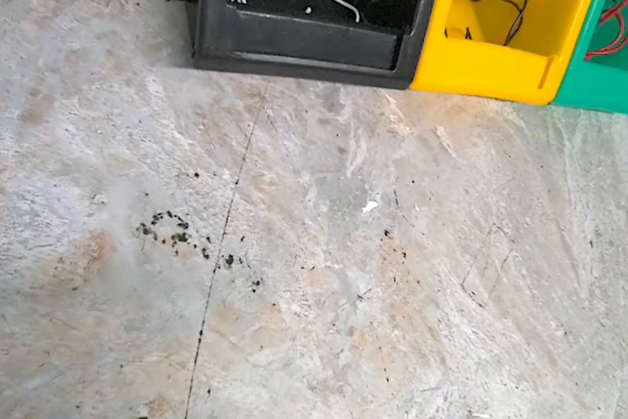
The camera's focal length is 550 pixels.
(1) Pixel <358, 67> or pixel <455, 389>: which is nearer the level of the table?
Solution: pixel <455, 389>
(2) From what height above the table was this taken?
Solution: approx. 8.9in
